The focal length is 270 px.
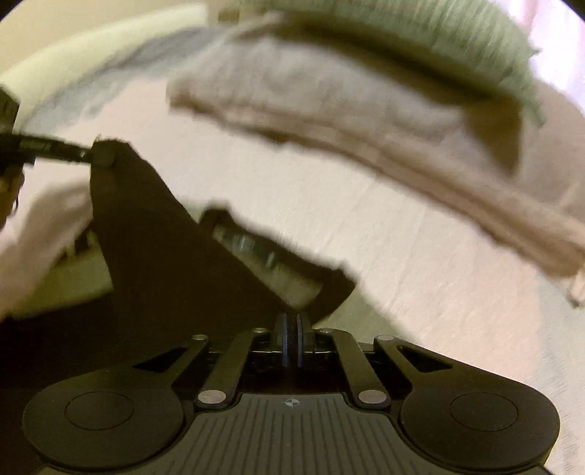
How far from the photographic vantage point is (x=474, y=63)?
168 millimetres

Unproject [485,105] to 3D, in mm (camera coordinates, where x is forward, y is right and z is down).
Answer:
(200, 212, -158)

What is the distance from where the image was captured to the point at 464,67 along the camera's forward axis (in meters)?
0.183

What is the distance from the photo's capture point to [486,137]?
20.4cm

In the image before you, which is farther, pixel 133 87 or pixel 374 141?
pixel 133 87

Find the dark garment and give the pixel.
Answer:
(154, 234)

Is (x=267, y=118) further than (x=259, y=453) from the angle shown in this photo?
Yes

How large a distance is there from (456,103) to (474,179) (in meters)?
0.085

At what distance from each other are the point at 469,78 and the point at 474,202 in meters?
0.139

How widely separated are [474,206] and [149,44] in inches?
40.16

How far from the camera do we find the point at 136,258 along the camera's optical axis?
188 mm

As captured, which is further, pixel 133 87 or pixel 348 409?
pixel 133 87

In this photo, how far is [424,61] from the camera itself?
21.3cm

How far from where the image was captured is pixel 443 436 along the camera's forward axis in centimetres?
3.9

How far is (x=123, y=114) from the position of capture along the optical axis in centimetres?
36.1

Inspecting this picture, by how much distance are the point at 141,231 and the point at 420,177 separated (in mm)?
279

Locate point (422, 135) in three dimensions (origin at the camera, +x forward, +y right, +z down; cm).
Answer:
(23.2, 13.6, -11.9)

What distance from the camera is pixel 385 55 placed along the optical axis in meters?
0.235
